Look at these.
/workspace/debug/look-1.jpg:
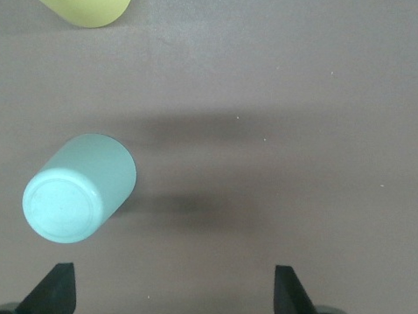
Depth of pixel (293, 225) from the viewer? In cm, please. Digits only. 33.1
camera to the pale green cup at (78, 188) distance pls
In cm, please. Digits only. 22.6
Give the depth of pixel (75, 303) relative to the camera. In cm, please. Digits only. 14.8
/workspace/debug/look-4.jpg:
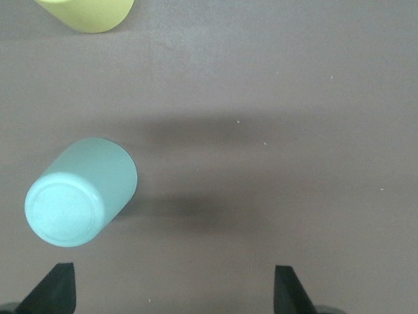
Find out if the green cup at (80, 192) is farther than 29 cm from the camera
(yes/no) No
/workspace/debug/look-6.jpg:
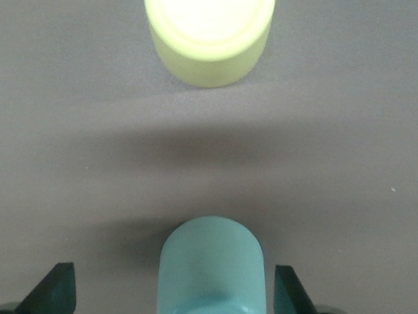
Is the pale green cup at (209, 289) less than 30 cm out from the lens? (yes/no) Yes
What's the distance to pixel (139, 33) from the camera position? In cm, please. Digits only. 22.1
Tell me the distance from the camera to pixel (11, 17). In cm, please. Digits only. 21.9
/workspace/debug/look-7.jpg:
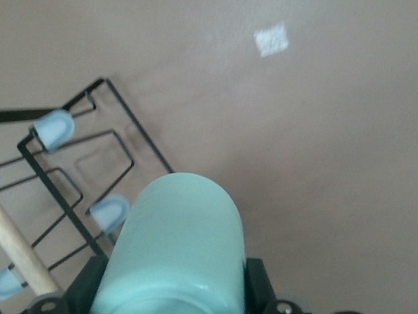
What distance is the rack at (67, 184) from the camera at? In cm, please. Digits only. 38.9
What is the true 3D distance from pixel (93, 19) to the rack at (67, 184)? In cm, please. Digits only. 18.6
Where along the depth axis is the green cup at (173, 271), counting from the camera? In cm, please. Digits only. 12.2
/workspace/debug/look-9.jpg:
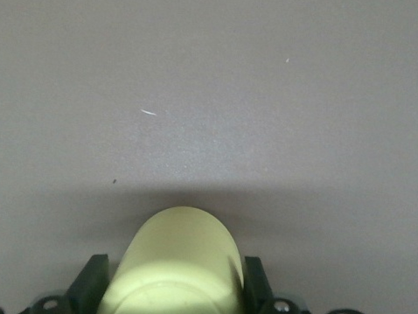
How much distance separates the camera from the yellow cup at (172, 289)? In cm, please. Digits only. 12.0
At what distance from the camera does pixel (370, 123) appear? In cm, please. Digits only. 21.1
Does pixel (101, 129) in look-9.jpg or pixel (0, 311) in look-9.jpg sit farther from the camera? pixel (101, 129) in look-9.jpg
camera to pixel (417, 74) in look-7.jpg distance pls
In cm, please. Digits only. 32.9
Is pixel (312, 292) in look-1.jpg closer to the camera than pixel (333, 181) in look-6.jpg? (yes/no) No
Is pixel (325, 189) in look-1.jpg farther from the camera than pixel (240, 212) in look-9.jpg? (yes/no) Yes
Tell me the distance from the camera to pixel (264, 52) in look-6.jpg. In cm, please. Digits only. 22.3
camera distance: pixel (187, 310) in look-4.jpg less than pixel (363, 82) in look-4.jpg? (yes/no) No
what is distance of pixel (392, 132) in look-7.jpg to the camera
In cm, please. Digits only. 34.1
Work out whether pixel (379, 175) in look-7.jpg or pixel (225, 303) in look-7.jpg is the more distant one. pixel (379, 175) in look-7.jpg
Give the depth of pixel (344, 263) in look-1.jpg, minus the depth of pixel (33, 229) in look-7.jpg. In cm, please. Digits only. -6.2
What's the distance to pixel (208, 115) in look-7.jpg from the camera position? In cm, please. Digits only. 35.8
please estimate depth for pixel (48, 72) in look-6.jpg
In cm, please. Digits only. 22.5
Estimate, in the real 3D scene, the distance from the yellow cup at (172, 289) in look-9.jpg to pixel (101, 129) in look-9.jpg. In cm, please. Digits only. 12.2
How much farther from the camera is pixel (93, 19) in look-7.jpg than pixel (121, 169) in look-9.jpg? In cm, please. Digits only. 14.6
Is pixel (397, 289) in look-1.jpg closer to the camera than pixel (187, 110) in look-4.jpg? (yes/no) No
